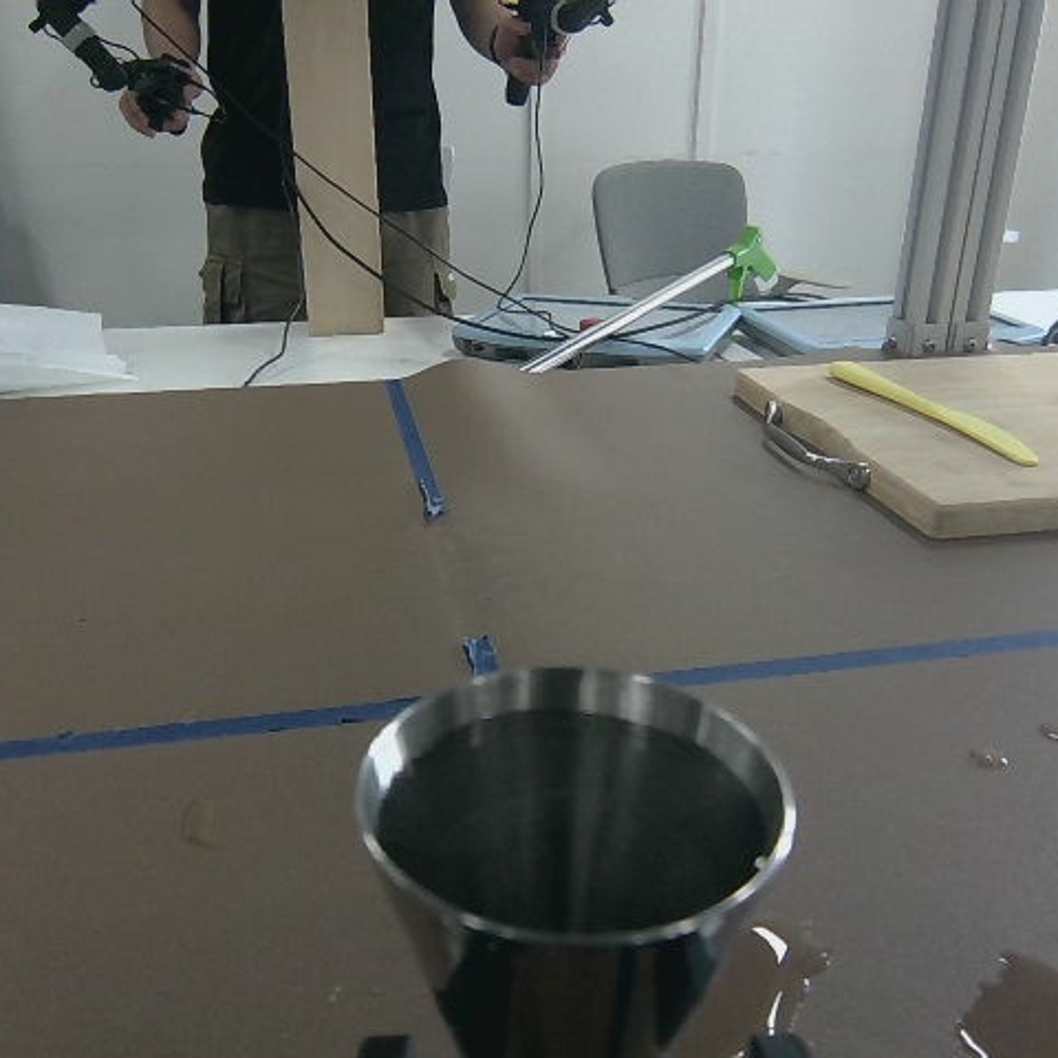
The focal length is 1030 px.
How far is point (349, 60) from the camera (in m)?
1.162
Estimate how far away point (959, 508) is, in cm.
45.1
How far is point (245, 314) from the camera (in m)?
1.640
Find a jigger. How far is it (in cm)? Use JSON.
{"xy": [580, 827], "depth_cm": 14.5}
